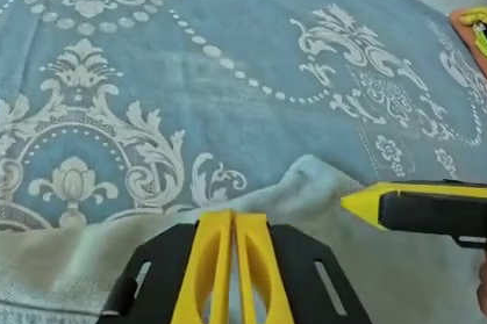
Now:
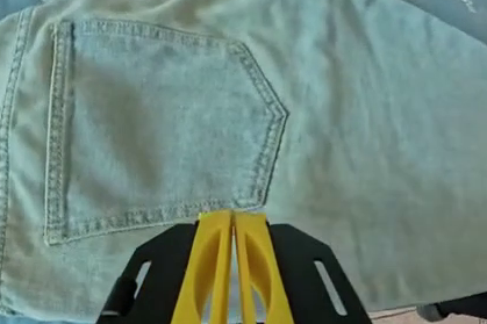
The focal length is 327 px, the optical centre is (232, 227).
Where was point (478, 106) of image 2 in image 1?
out of view
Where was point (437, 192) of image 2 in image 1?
out of view
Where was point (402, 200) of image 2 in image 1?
out of view
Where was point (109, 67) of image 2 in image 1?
out of view
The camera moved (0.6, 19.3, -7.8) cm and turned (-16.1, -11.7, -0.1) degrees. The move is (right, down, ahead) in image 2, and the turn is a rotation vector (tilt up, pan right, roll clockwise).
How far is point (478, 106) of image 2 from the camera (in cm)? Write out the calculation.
Match in image 1: out of view, so can't triangulate
Depth ≈ 33.2 cm
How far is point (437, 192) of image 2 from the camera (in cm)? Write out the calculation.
Match in image 1: out of view, so can't triangulate
Depth ≈ 29.6 cm
